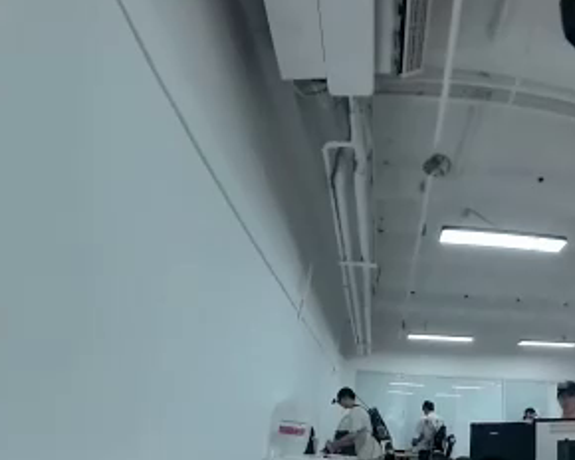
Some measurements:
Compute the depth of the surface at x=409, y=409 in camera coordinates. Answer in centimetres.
About 426.0 centimetres.
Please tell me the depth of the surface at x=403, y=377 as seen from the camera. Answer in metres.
Close to 4.657 metres.
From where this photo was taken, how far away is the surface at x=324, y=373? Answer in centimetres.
Around 372.6 centimetres.
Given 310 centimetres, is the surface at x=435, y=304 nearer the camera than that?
no
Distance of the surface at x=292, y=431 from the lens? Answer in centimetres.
About 188.9 centimetres.
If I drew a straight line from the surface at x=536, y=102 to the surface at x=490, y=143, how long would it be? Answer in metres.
0.722 metres
